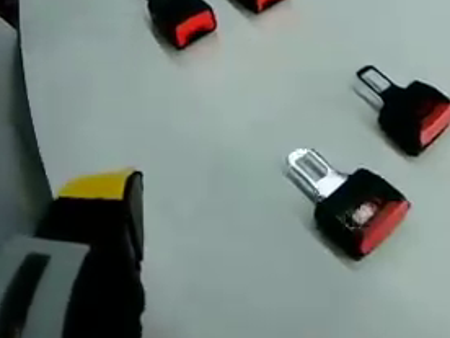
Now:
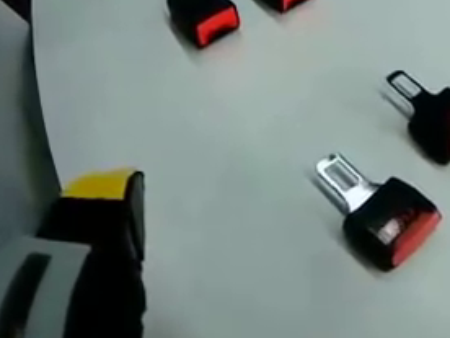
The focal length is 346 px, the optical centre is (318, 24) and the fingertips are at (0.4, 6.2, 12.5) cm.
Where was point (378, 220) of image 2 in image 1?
[346, 210]
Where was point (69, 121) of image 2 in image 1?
[57, 123]
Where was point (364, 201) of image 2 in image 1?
[333, 191]
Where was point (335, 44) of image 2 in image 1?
[308, 43]
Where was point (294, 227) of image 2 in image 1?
[271, 220]
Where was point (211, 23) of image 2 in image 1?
[189, 25]
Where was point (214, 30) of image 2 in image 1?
[192, 31]
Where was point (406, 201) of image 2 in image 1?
[374, 191]
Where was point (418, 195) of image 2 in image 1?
[385, 184]
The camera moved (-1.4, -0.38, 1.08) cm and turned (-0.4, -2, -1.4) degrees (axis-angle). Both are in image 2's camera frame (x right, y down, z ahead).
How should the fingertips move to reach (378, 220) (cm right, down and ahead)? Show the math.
In image 1: (346, 210)
Lens distortion: too large to triangulate
Depth by eye: about 17.7 cm
Right of the camera: about 3.5 cm
Down from the camera: about 11.5 cm
Offset = (right, down, depth) - fingertips = (3.5, 11.5, 17.7) - (0.4, 6.2, 12.5) = (3.1, 5.3, 5.2) cm
Between the fingers? no
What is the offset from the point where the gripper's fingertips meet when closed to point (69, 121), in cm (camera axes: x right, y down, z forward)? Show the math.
In image 1: (57, 123)
Lens distortion: too large to triangulate
Depth by eye: about 23.9 cm
Right of the camera: about -22.1 cm
Down from the camera: about 8.6 cm
Offset = (right, down, depth) - fingertips = (-22.1, 8.6, 23.9) - (0.4, 6.2, 12.5) = (-22.5, 2.4, 11.4) cm
Between the fingers? no
